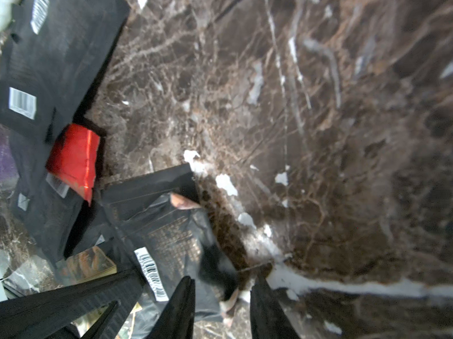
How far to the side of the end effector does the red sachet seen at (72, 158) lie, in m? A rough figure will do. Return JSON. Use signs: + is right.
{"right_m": -0.11}

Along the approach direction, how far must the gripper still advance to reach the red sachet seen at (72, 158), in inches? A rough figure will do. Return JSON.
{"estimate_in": 3}

